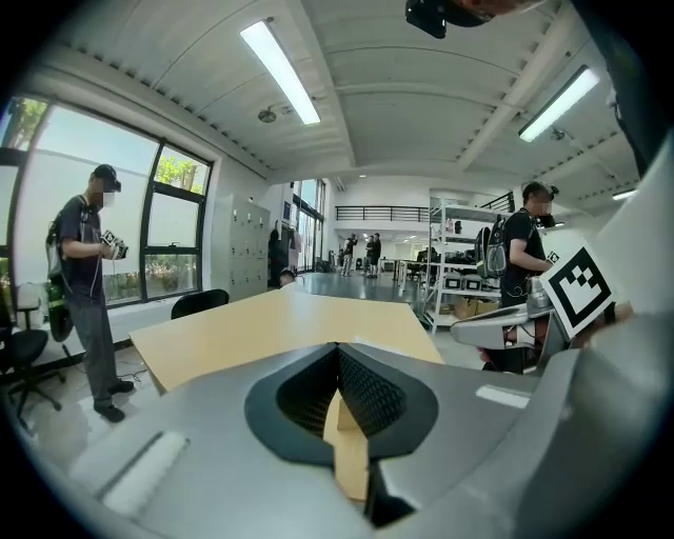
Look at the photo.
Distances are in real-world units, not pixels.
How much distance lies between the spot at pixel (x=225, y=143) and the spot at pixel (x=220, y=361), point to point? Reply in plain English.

The vector from the spot at pixel (x=225, y=143) to the spot at pixel (x=220, y=361) has a length of 2.88 m.

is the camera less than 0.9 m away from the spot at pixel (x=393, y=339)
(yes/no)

Yes.

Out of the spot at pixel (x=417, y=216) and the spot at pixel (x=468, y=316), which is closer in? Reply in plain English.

Between the spot at pixel (x=417, y=216) and the spot at pixel (x=468, y=316), the one more in the foreground is the spot at pixel (x=468, y=316).

